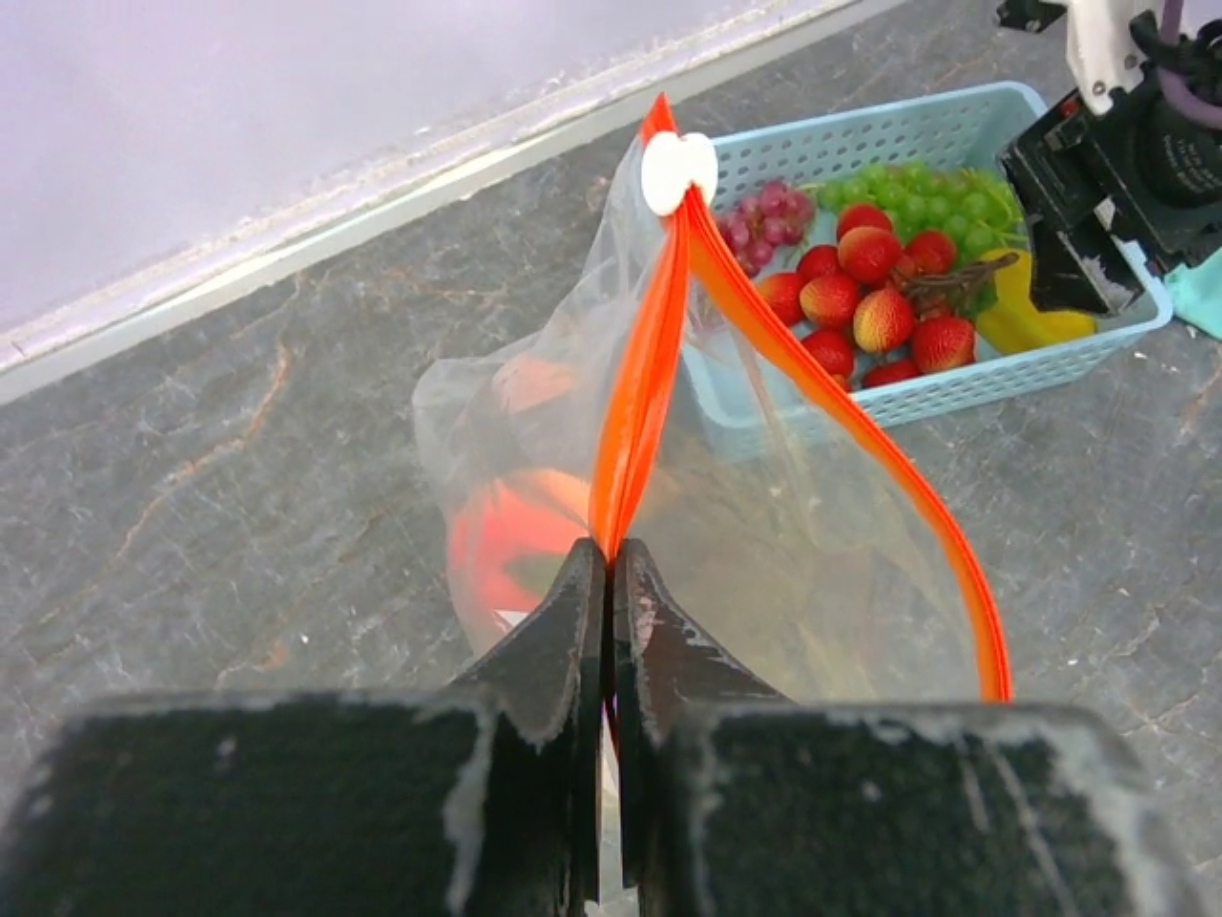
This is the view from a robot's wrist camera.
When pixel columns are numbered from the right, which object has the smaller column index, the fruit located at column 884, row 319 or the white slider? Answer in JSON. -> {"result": "the fruit"}
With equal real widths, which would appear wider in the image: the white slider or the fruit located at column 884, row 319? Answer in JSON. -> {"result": "the white slider"}
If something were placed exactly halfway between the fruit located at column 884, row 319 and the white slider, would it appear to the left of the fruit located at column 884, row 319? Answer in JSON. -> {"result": "yes"}
